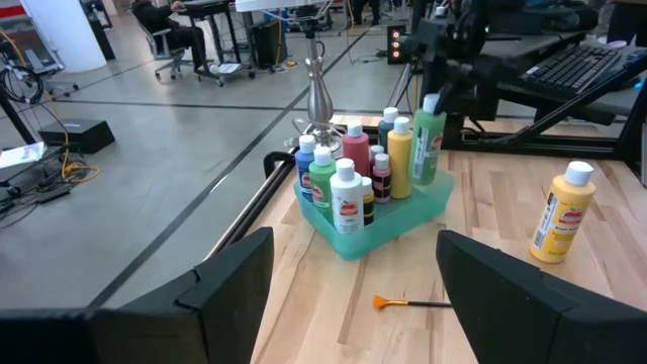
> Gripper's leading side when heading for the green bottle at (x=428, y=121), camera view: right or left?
right
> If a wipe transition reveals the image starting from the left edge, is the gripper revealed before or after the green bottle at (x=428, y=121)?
before
